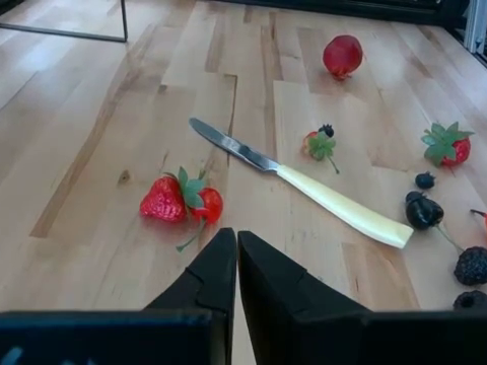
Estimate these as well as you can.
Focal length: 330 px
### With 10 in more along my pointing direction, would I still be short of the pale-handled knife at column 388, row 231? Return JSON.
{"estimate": false}

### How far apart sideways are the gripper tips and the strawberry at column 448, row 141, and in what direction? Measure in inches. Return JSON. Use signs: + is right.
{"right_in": 8.3}

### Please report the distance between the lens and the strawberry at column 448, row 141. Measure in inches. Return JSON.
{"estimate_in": 11.7}

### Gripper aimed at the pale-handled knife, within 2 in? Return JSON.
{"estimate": false}

